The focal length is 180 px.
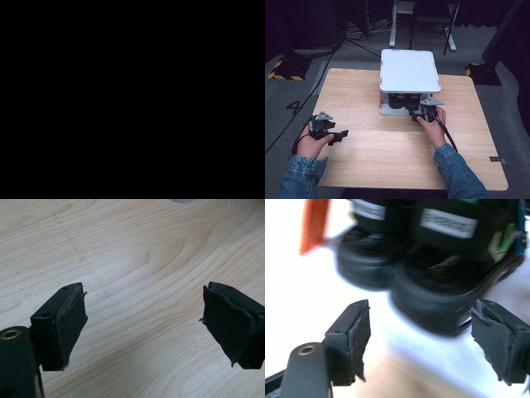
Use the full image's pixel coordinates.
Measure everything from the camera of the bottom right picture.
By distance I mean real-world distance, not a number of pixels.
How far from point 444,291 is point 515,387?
0.070m

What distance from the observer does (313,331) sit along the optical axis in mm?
152

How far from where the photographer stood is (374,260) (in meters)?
0.157

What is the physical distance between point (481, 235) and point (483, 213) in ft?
0.043

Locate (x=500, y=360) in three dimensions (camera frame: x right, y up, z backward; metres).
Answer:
(0.044, -0.026, -0.073)

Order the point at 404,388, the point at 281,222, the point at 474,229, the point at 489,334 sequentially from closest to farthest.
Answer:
the point at 489,334
the point at 474,229
the point at 404,388
the point at 281,222

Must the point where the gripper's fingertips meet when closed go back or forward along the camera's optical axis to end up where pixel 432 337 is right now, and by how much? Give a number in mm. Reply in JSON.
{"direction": "forward", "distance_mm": 24}

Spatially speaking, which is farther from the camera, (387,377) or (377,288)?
(377,288)

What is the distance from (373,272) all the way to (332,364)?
103mm

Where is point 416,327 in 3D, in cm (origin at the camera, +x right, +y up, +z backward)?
(1.6, -2.3, -14.3)

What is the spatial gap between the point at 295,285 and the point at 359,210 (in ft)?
0.309

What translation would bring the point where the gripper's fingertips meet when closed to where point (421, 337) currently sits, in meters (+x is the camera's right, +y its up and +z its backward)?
(0.004, -0.023, -0.025)

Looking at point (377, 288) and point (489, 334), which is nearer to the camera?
point (489, 334)

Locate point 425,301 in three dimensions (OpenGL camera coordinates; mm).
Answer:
(19, -2, -124)

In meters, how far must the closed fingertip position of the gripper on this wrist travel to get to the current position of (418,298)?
0.015

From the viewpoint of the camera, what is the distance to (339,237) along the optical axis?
22.7cm

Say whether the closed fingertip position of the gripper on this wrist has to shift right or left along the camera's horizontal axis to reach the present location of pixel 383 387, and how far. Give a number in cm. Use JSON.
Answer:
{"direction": "left", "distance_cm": 2.4}

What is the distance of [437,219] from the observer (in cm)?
10.5

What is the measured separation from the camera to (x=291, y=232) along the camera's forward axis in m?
0.250

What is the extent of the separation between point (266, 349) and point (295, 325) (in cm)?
2.6

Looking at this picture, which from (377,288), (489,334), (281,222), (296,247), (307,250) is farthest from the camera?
(281,222)

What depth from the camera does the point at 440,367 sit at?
121 millimetres

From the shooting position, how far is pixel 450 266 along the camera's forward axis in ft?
0.445

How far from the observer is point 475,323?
90 millimetres

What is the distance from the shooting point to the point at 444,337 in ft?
0.458

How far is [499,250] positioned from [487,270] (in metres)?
0.019

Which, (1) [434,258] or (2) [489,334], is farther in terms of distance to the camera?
(1) [434,258]
